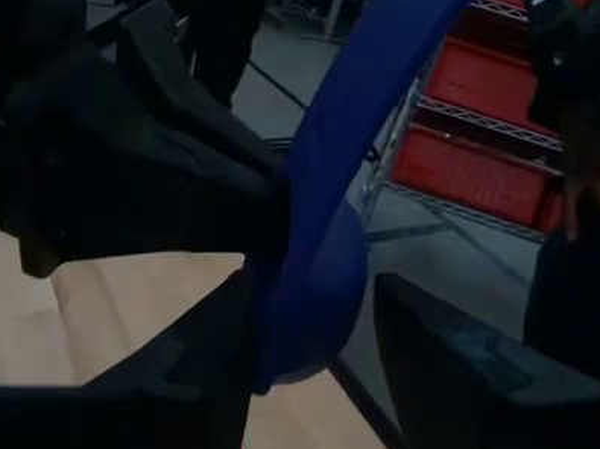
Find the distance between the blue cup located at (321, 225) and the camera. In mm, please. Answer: 106
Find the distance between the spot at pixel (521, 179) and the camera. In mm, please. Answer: 1913
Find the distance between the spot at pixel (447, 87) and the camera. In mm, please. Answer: 1748
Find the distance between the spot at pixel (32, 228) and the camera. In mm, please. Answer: 120
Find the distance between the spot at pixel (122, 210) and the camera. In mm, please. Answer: 131
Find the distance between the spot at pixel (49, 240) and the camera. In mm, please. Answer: 128
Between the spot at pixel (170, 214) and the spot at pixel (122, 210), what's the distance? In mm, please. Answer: 13
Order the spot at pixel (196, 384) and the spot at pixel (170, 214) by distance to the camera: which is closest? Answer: spot at pixel (196, 384)
